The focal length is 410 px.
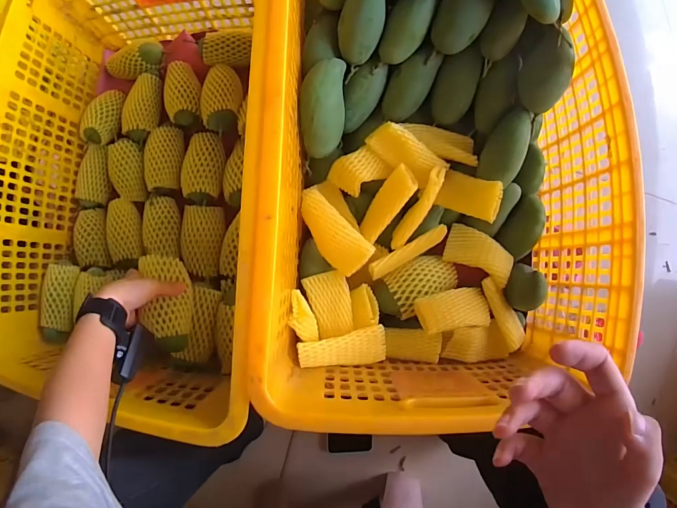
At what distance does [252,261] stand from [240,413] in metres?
0.141

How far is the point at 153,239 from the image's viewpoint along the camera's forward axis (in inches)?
23.40

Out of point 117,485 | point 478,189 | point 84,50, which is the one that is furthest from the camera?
point 84,50

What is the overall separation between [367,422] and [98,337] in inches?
10.10

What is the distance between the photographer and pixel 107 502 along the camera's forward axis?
22.4 centimetres

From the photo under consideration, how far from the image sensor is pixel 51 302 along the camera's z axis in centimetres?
50.5

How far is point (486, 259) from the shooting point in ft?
1.816

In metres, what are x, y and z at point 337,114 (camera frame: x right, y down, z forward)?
(0.002, -0.174, 0.499)

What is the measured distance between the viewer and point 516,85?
49.3 cm

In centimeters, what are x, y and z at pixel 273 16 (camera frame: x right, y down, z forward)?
(-5.6, -23.4, 35.4)

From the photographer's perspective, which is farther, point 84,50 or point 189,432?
point 84,50

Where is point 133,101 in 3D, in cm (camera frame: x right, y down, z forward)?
(-33.5, -25.2, 58.6)

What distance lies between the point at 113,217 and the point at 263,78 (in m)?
0.402

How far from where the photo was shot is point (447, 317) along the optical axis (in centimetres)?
51.1

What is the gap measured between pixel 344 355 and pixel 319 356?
0.033m

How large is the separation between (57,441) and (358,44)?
515 millimetres

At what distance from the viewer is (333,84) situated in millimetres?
475

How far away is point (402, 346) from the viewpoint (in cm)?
56.0

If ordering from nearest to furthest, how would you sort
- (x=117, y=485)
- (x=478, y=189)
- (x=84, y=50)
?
1. (x=117, y=485)
2. (x=478, y=189)
3. (x=84, y=50)

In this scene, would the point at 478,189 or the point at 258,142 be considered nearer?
the point at 258,142

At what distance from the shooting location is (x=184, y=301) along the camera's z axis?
0.493 meters

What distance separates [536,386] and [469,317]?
1.179ft

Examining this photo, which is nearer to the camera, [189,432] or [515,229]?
[189,432]
